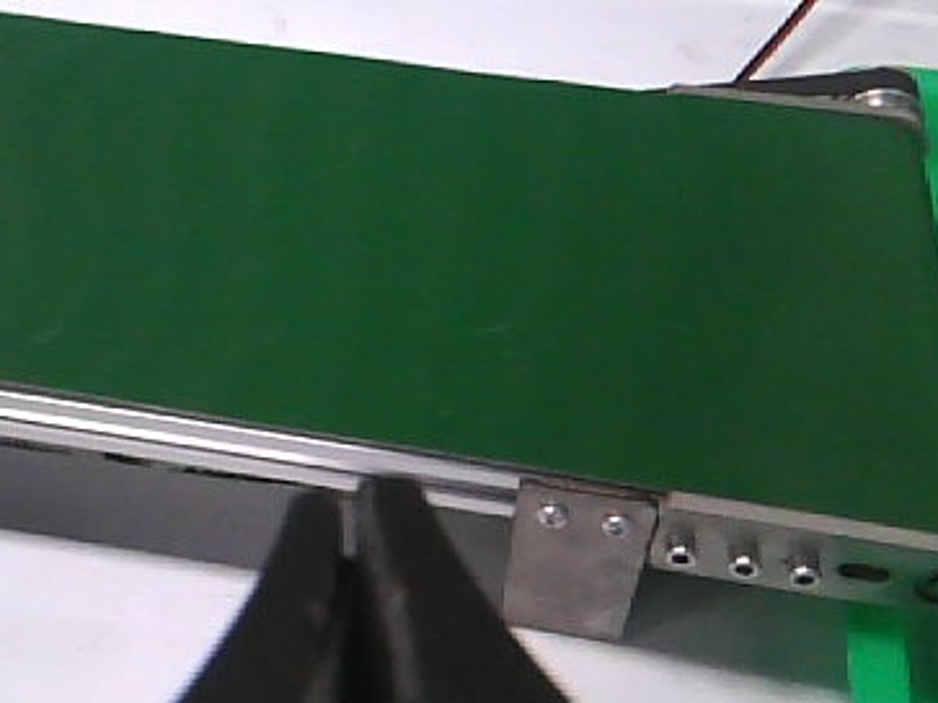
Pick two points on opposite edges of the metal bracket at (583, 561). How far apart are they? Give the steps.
Real span ≈ 3.1 cm
Endpoints: (514, 550), (638, 571)
Apparent span = √((638 - 514)² + (571 - 550)²) = 126 px
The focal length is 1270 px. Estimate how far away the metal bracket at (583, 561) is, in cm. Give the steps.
Distance from the camera = focal length · real span / apparent span = 1270 · 3.1 / 126 = 31.2 cm
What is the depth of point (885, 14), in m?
0.543
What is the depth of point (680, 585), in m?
0.364
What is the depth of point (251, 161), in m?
0.380
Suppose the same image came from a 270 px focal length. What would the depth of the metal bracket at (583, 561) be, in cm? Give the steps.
Distance from the camera = focal length · real span / apparent span = 270 · 3.1 / 126 = 6.6 cm
